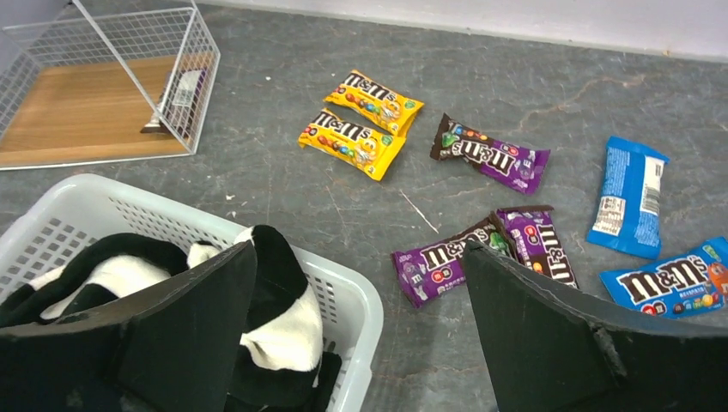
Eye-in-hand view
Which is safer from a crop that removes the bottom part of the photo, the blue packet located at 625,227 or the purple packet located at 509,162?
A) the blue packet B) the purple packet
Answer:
B
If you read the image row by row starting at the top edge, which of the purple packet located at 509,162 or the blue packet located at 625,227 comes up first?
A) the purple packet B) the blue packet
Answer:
A
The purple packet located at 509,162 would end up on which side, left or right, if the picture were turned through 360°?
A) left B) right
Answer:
B
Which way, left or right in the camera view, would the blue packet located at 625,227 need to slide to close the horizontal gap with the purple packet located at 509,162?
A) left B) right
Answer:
A
